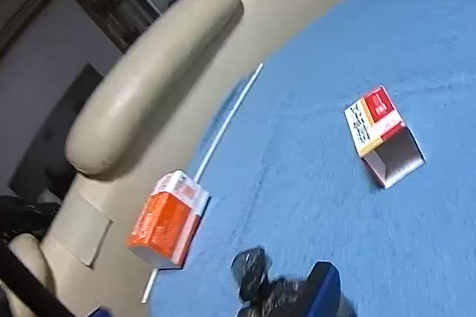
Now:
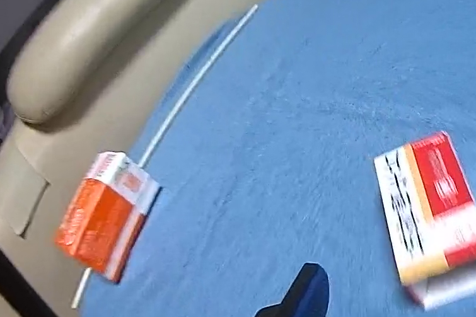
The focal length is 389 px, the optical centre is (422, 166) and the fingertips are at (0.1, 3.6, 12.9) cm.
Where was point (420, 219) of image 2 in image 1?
[368, 126]
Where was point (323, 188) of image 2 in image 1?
[324, 151]
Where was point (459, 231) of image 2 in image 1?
[387, 123]
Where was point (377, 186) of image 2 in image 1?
[349, 127]
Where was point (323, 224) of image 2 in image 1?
[325, 169]
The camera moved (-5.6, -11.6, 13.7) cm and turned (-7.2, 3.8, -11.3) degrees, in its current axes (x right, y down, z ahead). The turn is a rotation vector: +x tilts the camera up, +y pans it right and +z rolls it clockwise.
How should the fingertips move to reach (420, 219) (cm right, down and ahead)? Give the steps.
Match in image 1: (368, 126)
Lens distortion: small
With the camera's turn undone = (368, 126) rotated by (7.2, -3.8, 11.3) degrees = (354, 62)
Disparity in y = 62 - 219 = -157 px
Pixels from centre = 62 - 166 = -104 px
Depth = (focal length · move down - pixels from centre · move ahead) / disparity = (389 · (-11.6) - (-104) · 13.7) / (-157) = (-4512.4 - (-1424.8)) / (-157) = -3087.6 / (-157) = 19.7 cm
Right of the camera = (x - centre x) · depth / focal length = (420 - 422) · 19.7 / 389 = -0.1 cm
Down from the camera = (y - centre y) · depth / focal length = (219 - 166) · 19.7 / 389 = 2.7 cm
From the fingertips = (right, down, depth) - fingertips = (-0.1, 2.7, 19.7) - (0.1, 3.6, 12.9) = (-0.2, -0.9, 6.8) cm
Between the fingers? no
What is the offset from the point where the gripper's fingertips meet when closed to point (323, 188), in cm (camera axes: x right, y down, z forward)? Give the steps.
Match in image 1: (324, 151)
Lens distortion: small
With the camera's turn undone = (324, 151) rotated by (7.2, -3.8, 11.3) degrees = (304, 79)
Disparity in y = 79 - 188 = -109 px
Pixels from centre = 79 - 166 = -87 px
Depth = (focal length · move down - pixels from centre · move ahead) / disparity = (389 · (-11.6) - (-87) · 13.7) / (-109) = (-4512.4 - (-1191.9)) / (-109) = -3320.5 / (-109) = 30.5 cm
Right of the camera ≈ -8.0 cm
Down from the camera ≈ 1.8 cm
From the fingertips = (right, down, depth) - fingertips = (-8.0, 1.8, 30.5) - (0.1, 3.6, 12.9) = (-8.1, -1.8, 17.6) cm
Between the fingers? no
